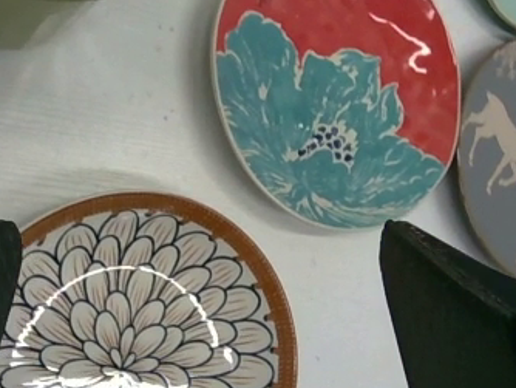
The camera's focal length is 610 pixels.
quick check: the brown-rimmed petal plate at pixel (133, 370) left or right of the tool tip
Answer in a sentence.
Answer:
The lateral correction needed for the brown-rimmed petal plate at pixel (133, 370) is to the left.
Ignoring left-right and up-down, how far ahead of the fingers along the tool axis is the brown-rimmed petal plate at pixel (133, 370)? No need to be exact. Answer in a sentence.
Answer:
The gripper's remaining advance to be level with the brown-rimmed petal plate at pixel (133, 370) is 2 inches.
